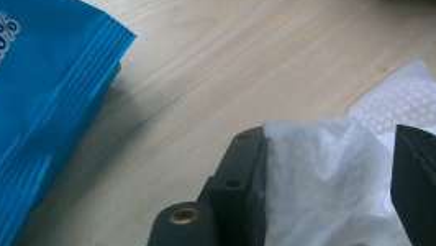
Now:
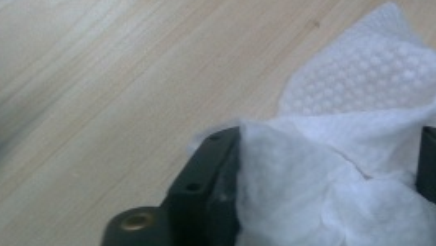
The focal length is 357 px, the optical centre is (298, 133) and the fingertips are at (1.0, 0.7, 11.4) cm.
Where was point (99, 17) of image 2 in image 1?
[216, 37]
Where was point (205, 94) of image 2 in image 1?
[299, 108]
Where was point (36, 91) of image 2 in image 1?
[170, 84]
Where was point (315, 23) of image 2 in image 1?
[384, 69]
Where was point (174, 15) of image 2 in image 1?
[275, 45]
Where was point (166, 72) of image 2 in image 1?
[269, 87]
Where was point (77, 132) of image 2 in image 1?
[203, 120]
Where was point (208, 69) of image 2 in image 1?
[302, 90]
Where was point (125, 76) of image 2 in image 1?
[238, 84]
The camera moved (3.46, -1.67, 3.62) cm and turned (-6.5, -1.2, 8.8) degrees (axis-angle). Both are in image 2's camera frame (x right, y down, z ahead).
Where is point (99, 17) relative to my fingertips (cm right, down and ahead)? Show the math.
Same point in image 1: (216, 37)
Lens distortion: small
Without the rotation = (216, 37) rotated by (6.5, 1.2, -8.8) degrees = (204, 7)
Shift in x = 204 − 99 = 105 px
Pixels from centre = 204 − 298 = -94 px
Depth = (focal length × move right − pixels from centre × move ahead) / shift = (357 × 3.46 − (-94) × 3.62) / 105 = (1235.22 − (-340.28)) / 105 = 1575.5 / 105 = 15.0 cm
Right of the camera = (x − centre x) × depth / focal length = (99 − 298) × 15.0 / 357 = -8.4 cm
Down from the camera = (y − centre y) × depth / focal length = (17 − 133) × 15.0 / 357 = -4.9 cm
Offset = (right, down, depth) − fingertips = (-8.4, -4.9, 15.0) − (1.0, 0.7, 11.4) = (-9.4, -5.6, 3.6) cm
Between the fingers? no
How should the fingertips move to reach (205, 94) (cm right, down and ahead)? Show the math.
Same point in image 1: (299, 108)
Lens distortion: small
Without the rotation = (299, 108) rotated by (6.5, 1.2, -8.8) degrees = (299, 67)
Shift in x = 299 − 205 = 94 px
Pixels from centre = 299 − 298 = 1 px
Depth = (focal length × move right − pixels from centre × move ahead) / shift = (357 × 3.46 − 1 × 3.62) / 94 = (1235.22 − 3.62) / 94 = 1231.6 / 94 = 13.1 cm
Right of the camera = (x − centre x) × depth / focal length = (205 − 298) × 13.1 / 357 = -3.4 cm
Down from the camera = (y − centre y) × depth / focal length = (94 − 133) × 13.1 / 357 = -1.4 cm
Offset = (right, down, depth) − fingertips = (-3.4, -1.4, 13.1) − (1.0, 0.7, 11.4) = (-4.4, -2.1, 1.7) cm
Between the fingers? no
